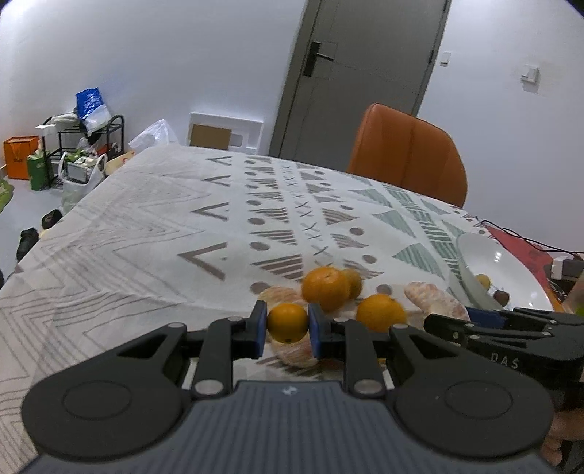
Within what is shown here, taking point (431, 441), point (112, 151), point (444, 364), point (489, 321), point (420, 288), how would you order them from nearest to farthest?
point (431, 441) < point (444, 364) < point (489, 321) < point (420, 288) < point (112, 151)

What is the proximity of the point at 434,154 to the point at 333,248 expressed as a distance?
727 mm

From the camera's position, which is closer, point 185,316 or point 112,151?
point 185,316

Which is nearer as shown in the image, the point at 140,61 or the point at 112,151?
the point at 140,61

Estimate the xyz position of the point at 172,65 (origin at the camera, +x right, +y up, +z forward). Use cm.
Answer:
(-70.3, 107.8, 126.4)

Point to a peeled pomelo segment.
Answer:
(279,296)

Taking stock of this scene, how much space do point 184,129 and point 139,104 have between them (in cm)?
36.8

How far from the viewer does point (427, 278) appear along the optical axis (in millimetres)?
296

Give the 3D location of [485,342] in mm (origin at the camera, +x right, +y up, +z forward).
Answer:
(119, -60, 125)

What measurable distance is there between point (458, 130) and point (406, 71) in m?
0.559

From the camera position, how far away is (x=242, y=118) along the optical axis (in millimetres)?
1519

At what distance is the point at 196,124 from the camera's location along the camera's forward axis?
1471mm

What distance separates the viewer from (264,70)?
1359 millimetres

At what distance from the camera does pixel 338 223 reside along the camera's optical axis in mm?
336

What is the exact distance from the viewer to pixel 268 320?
0.435 ft

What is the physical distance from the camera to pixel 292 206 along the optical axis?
346 mm

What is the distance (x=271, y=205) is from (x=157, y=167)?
0.191 m

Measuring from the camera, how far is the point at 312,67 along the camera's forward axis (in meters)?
1.360
